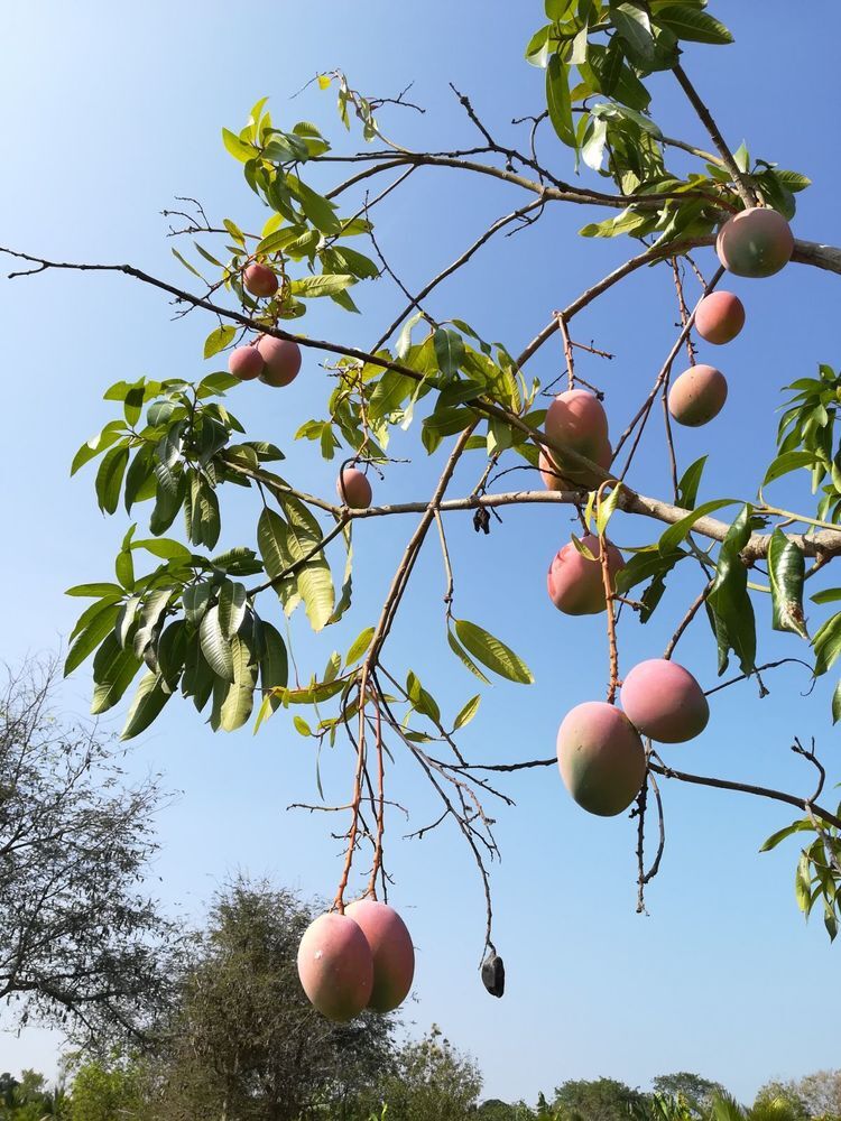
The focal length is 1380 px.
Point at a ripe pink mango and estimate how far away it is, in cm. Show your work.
Pixel: (335, 966)
Edges: (329, 914), (344, 1022)
Size in pixels = √((344 − 329)² + (1022 − 914)²) = 109 px
Real size ≈ 10.6 cm
Distance from the camera = focal length × real size / size in pixels = 1380 × 10.6 / 109 = 134.2 cm
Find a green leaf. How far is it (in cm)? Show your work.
Pixel: (733, 598)
Edges: (742, 672), (745, 506)
Size in pixels = √((745 − 742)² + (672 − 506)²) = 166 px
Real size ≈ 17.4 cm
Distance from the camera = focal length × real size / size in pixels = 1380 × 17.4 / 166 = 144.7 cm
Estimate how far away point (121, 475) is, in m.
2.142
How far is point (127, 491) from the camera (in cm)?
209.7
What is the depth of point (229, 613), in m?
1.781
